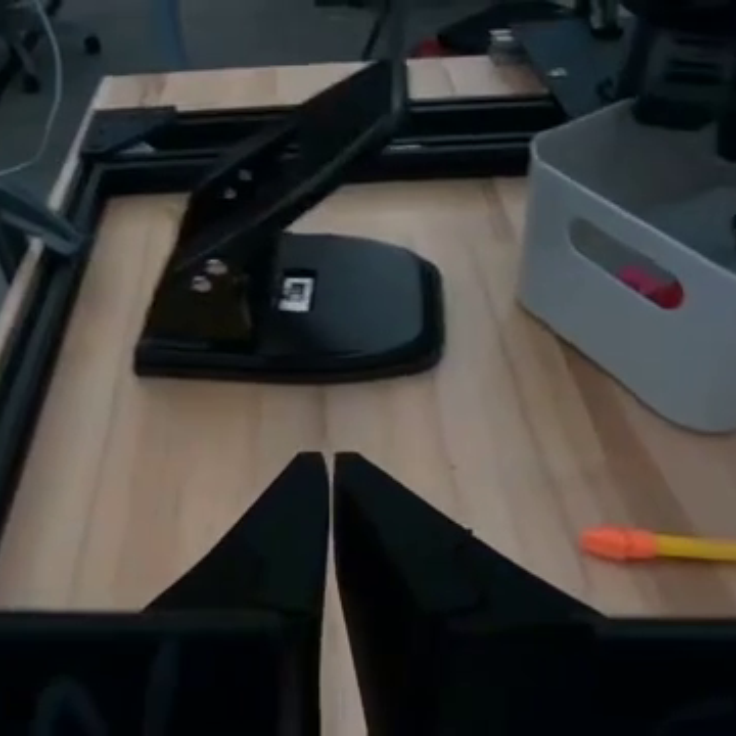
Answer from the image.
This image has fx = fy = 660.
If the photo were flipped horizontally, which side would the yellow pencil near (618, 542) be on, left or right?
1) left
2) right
1
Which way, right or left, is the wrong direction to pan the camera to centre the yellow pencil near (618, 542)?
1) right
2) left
2
